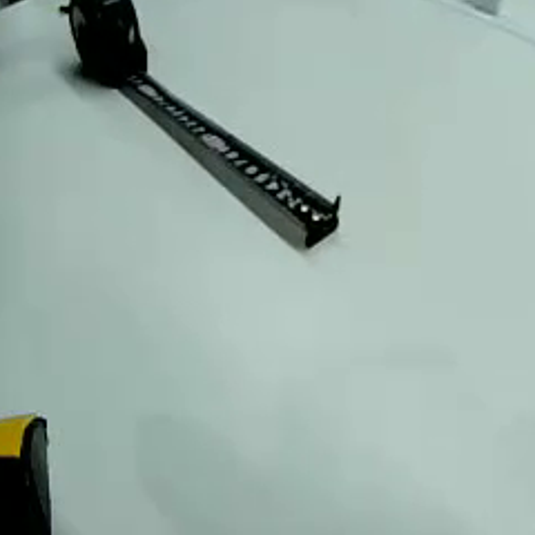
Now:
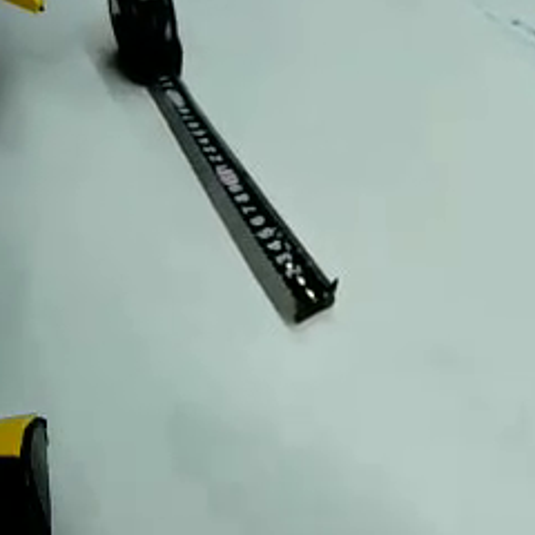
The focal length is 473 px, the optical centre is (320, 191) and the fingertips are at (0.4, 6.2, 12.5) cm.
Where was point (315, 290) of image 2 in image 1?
[320, 213]
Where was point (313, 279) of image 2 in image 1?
[315, 205]
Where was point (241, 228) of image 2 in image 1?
[235, 179]
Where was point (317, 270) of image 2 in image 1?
[317, 197]
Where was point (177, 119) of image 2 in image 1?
[152, 107]
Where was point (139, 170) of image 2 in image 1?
[124, 153]
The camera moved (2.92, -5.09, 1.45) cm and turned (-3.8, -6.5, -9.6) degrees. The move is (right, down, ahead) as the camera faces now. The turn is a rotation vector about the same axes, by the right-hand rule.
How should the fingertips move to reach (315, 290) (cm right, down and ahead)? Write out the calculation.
In image 1: (320, 213)
Lens distortion: small
With the camera's turn undone = (320, 213) rotated by (3.8, 6.5, 9.6) degrees = (373, 186)
Disparity in y = 186 - 290 = -104 px
Pixels from centre = 186 - 191 = -5 px
Depth = (focal length × move down - pixels from centre × move ahead) / disparity = (473 × (-5.09) - (-5) × 1.45) / (-104) = (-2407.57 - (-7.25)) / (-104) = -2400.32 / (-104) = 23.1 cm
Right of the camera = (x - centre x) × depth / focal length = (315 - 320) × 23.1 / 473 = -0.2 cm
Down from the camera = (y - centre y) × depth / focal length = (290 - 191) × 23.1 / 473 = 4.8 cm
Offset = (right, down, depth) - fingertips = (-0.2, 4.8, 23.1) - (0.4, 6.2, 12.5) = (-0.6, -1.4, 10.6) cm
If I closed now, would that point be between the fingertips? no
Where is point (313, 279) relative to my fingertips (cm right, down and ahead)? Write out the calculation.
In image 1: (315, 205)
Lens distortion: small
With the camera's turn undone = (315, 205) rotated by (3.8, 6.5, 9.6) degrees = (369, 177)
Disparity in y = 177 - 279 = -102 px
Pixels from centre = 177 - 191 = -14 px
Depth = (focal length × move down - pixels from centre × move ahead) / disparity = (473 × (-5.09) - (-14) × 1.45) / (-102) = (-2407.57 - (-20.3)) / (-102) = -2387.27 / (-102) = 23.4 cm
Right of the camera = (x - centre x) × depth / focal length = (313 - 320) × 23.4 / 473 = -0.3 cm
Down from the camera = (y - centre y) × depth / focal length = (279 - 191) × 23.4 / 473 = 4.4 cm
Offset = (right, down, depth) - fingertips = (-0.3, 4.4, 23.4) - (0.4, 6.2, 12.5) = (-0.7, -1.8, 10.9) cm
If I closed now, would that point be between the fingertips? no
